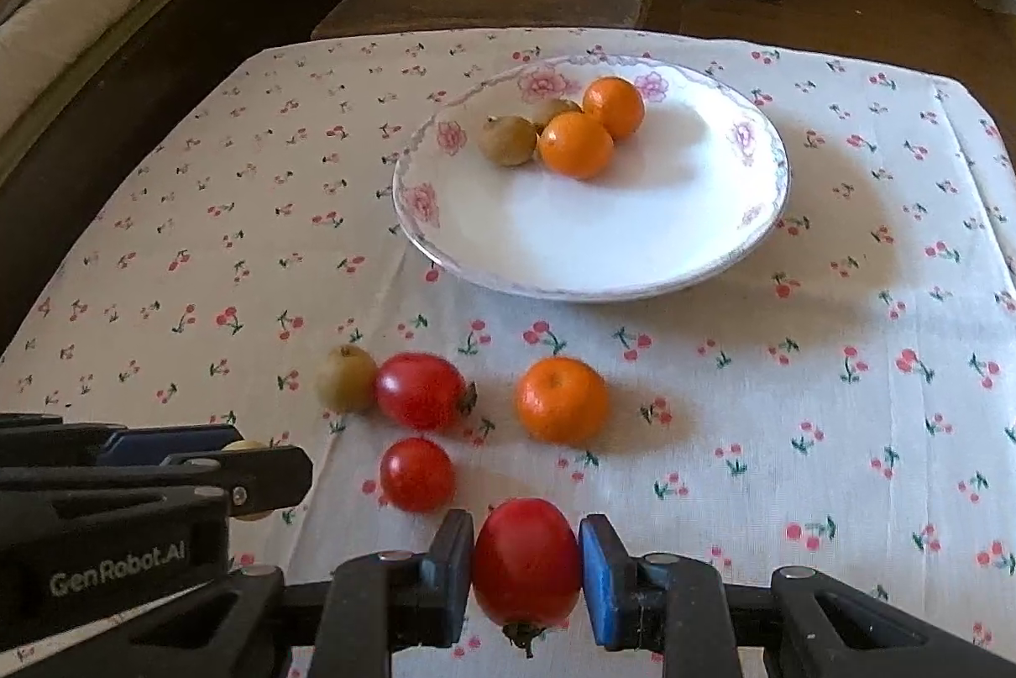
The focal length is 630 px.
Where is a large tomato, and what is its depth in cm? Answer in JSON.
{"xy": [421, 391], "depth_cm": 23.1}
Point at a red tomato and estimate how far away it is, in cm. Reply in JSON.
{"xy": [527, 566], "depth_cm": 12.3}
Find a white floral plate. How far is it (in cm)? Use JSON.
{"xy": [691, 191], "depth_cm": 29.1}
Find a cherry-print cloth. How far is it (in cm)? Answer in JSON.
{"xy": [863, 402], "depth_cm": 22.7}
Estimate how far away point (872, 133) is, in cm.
30.8
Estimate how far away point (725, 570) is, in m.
0.20
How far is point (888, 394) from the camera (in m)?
0.23
